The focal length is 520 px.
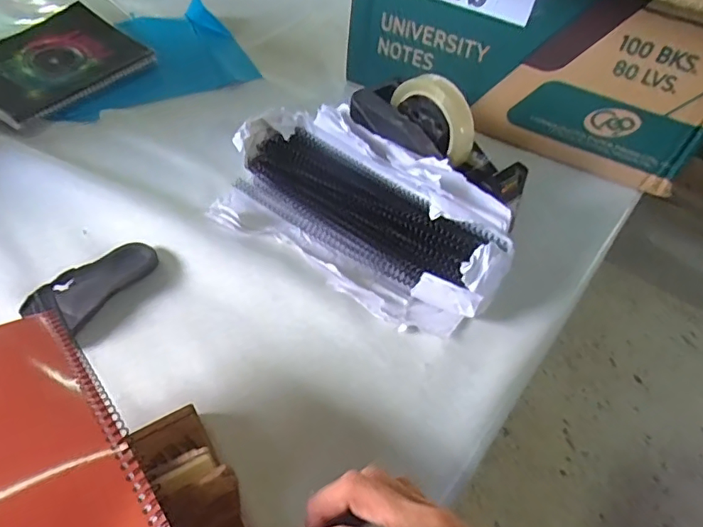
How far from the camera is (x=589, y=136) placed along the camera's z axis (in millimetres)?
624

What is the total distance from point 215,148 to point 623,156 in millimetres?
476

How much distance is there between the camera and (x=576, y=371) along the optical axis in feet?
4.614

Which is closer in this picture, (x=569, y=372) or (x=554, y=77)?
(x=554, y=77)

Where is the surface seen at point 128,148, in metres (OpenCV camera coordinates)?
(-0.264, -0.135, 0.609)

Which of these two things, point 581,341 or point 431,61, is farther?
point 581,341

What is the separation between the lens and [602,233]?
0.600 meters

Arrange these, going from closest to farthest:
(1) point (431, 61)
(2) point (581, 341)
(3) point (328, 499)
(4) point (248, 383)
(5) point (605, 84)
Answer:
(3) point (328, 499), (4) point (248, 383), (5) point (605, 84), (1) point (431, 61), (2) point (581, 341)

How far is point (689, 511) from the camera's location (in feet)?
3.997

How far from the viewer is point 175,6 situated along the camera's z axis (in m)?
0.852

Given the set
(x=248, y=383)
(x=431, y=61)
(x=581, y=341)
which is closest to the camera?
(x=248, y=383)

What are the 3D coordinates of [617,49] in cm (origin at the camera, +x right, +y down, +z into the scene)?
(27.2, -22.0, 55.0)

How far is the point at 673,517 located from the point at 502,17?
1.184 meters

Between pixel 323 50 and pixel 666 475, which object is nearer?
pixel 323 50

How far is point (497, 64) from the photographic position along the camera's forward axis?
61.7 cm

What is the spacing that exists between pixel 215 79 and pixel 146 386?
45.3 centimetres

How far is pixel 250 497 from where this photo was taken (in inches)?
15.26

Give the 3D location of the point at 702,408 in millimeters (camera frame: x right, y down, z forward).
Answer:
(911, 376, 1400)

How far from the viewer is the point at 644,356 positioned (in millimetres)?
1466

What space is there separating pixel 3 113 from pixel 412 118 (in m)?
0.476

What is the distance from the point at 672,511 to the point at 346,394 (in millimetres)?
1158

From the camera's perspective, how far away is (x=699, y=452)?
52.12 inches

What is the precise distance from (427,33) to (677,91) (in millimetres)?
275
